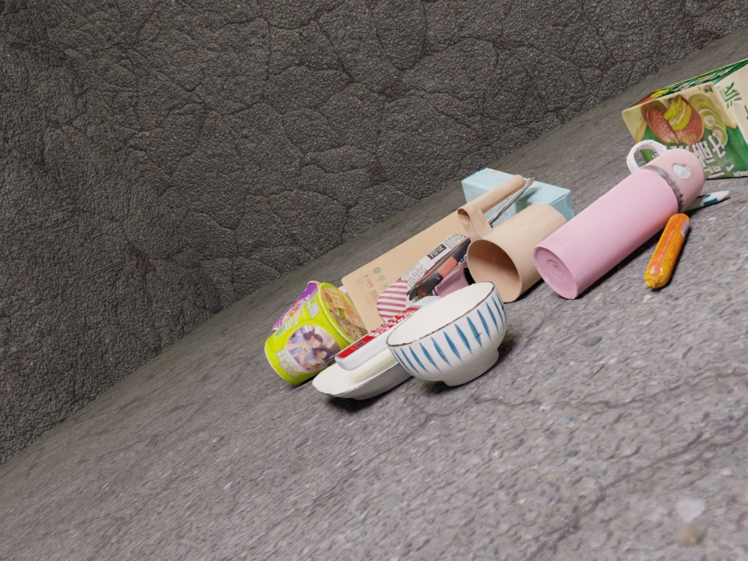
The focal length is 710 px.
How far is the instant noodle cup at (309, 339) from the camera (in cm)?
101.4
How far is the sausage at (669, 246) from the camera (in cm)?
66.6
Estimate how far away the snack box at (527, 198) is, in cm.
97.0
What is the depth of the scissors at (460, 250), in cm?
89.9
